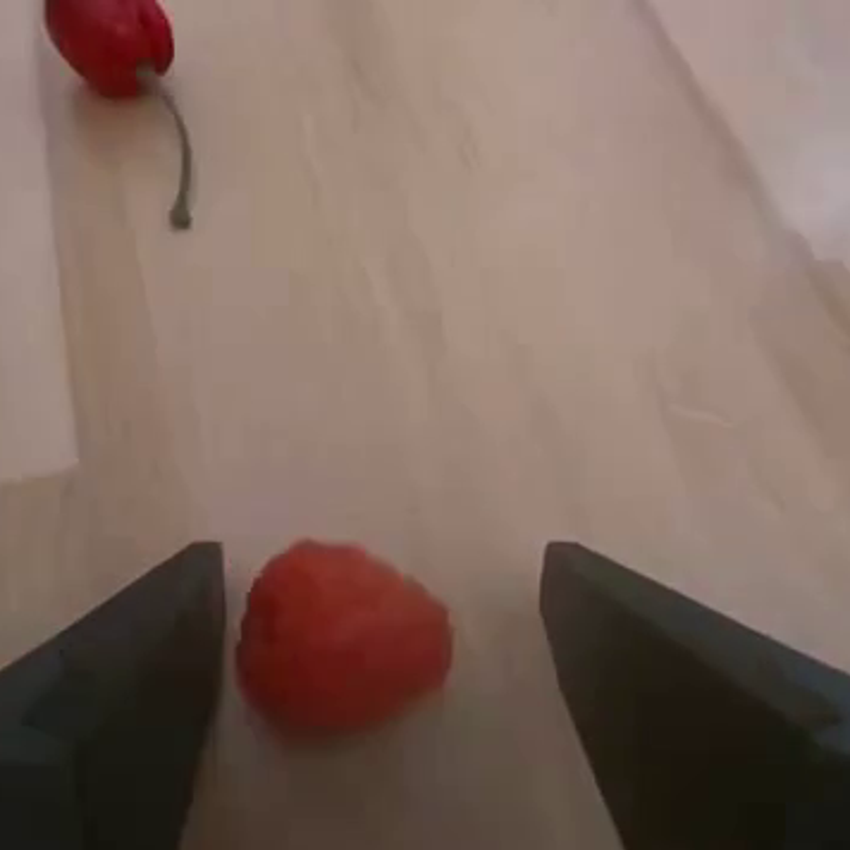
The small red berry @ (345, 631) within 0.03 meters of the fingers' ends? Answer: Yes
